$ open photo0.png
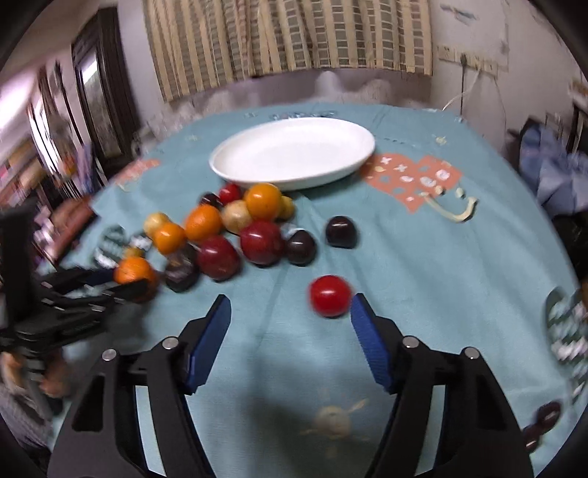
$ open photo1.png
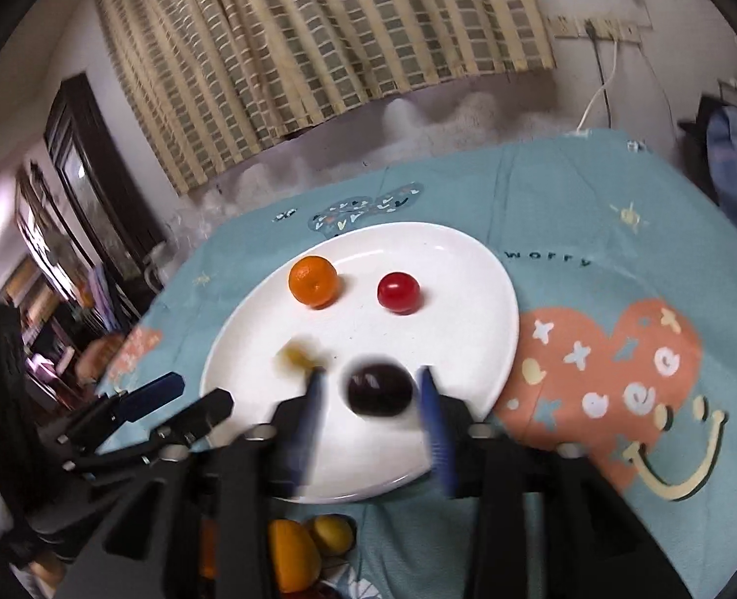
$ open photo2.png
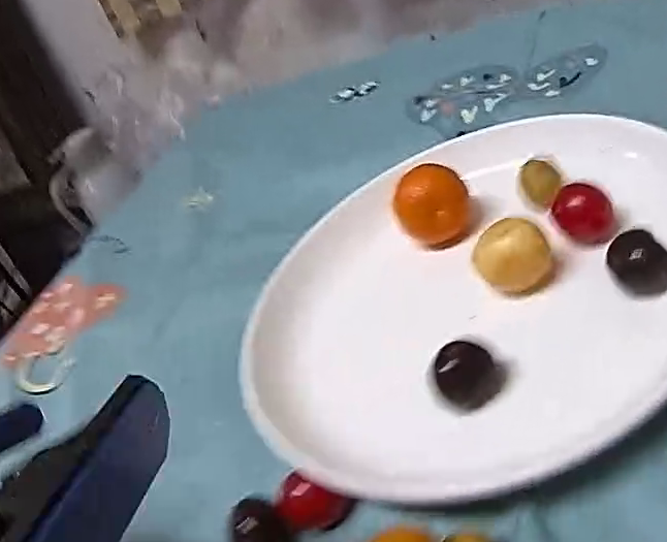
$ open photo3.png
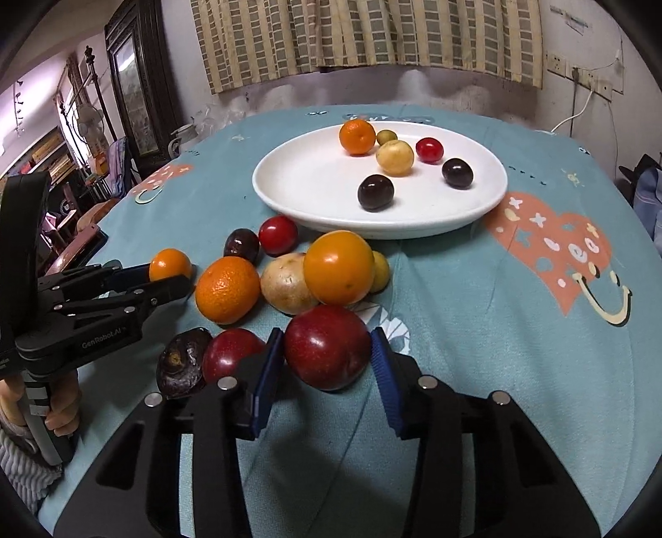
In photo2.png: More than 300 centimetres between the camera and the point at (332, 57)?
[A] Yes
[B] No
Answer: B
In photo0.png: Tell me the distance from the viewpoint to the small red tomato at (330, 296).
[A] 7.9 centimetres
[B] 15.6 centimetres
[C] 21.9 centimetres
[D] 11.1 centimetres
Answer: B
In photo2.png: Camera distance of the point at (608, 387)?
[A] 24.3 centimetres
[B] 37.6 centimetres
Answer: A
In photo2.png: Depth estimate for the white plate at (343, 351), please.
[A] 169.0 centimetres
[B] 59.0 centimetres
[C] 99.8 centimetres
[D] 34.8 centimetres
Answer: D
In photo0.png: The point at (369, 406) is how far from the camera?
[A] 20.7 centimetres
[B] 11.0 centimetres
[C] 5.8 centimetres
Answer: B
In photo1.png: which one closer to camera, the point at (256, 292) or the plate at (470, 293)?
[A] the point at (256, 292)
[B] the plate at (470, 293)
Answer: B
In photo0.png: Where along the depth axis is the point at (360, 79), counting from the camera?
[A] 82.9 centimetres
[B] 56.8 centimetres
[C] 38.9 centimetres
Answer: A
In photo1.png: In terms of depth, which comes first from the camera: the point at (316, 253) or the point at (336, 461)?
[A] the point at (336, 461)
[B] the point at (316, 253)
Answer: A
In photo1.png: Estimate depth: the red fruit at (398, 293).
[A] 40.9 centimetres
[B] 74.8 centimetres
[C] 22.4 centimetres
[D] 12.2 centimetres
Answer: C
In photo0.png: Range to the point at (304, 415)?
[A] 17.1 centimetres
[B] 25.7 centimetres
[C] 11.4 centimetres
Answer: C
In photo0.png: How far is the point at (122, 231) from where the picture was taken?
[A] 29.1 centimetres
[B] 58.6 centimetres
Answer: A
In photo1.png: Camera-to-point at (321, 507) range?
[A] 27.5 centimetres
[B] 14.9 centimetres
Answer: B
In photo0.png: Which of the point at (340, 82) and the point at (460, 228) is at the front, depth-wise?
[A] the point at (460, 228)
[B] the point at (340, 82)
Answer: A
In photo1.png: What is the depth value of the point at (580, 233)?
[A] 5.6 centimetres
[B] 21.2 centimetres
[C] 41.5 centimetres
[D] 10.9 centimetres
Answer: B
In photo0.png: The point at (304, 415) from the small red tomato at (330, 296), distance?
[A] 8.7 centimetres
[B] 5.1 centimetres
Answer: A
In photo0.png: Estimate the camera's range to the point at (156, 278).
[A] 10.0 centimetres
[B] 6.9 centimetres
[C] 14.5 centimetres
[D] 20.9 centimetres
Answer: D
